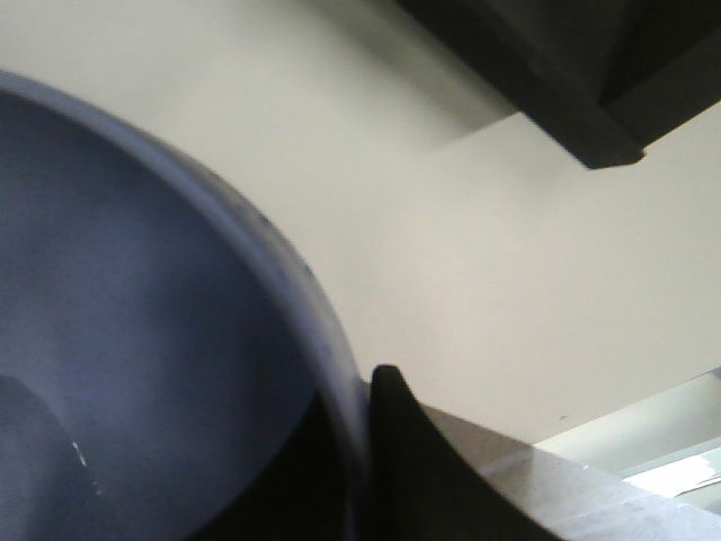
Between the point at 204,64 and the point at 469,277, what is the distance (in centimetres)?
27.4

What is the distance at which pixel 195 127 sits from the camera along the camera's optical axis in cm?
33.1

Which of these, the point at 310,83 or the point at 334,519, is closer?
the point at 334,519

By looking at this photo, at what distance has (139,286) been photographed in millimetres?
151

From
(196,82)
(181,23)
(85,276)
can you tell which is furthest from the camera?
(196,82)

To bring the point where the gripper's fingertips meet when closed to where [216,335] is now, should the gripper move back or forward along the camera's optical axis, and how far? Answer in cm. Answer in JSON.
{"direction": "forward", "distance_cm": 2.9}

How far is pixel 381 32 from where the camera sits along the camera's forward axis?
0.977 feet

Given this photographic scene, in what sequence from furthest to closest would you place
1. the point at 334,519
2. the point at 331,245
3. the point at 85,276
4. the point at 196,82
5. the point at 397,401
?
the point at 331,245 > the point at 196,82 > the point at 85,276 > the point at 397,401 > the point at 334,519

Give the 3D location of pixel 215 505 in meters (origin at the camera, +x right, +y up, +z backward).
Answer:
(-0.039, -0.064, -0.145)

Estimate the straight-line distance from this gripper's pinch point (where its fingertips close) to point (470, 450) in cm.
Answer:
52.6

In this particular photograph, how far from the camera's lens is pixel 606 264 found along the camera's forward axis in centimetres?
47.9

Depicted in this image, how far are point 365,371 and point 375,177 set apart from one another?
0.267 meters

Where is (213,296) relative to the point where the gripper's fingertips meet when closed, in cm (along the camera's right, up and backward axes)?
(-4.0, 2.2, -2.5)

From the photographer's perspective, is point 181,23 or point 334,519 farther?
point 181,23

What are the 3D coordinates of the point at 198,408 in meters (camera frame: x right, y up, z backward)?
(-0.045, -0.041, -0.150)

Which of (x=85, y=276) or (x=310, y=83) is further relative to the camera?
(x=310, y=83)

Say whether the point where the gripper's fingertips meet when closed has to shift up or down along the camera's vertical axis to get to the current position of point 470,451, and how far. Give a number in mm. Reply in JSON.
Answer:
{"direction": "down", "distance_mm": 176}

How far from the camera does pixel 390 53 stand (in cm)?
30.7

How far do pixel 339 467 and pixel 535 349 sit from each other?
1.767 ft

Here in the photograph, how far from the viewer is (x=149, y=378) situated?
15.6 cm

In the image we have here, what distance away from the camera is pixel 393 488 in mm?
73

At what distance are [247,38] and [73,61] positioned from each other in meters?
0.092

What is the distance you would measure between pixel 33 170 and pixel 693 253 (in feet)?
1.637

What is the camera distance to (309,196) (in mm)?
382

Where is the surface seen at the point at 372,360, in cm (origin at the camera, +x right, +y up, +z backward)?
(0.8, -10.3, -56.1)

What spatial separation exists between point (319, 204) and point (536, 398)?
1.407ft

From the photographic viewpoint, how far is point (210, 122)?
1.077 ft
